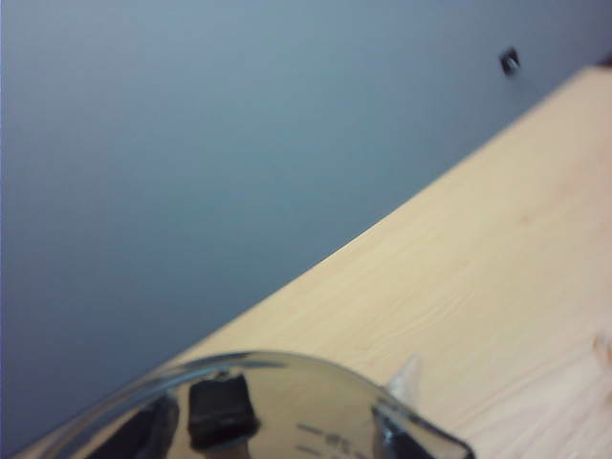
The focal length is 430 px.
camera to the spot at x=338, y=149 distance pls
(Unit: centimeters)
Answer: around 148.7cm
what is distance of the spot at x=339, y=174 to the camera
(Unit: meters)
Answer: around 1.514m
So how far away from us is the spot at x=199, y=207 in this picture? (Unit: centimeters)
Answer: around 131.2cm
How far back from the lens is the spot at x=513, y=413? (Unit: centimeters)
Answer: around 35.4cm
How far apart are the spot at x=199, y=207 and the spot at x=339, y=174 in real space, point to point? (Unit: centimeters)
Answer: around 49.8cm
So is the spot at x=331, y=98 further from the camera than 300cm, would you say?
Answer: no
